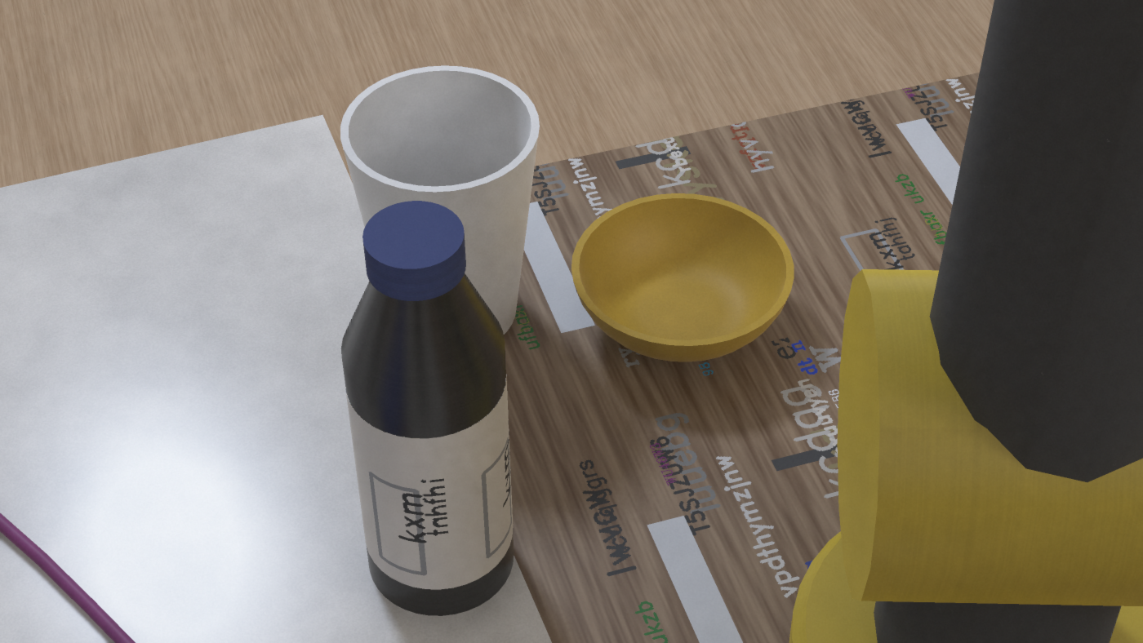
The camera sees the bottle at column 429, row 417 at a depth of 22.9 in.
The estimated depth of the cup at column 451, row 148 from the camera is 29.1 in.
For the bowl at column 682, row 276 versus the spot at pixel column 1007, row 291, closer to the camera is the spot at pixel column 1007, row 291.
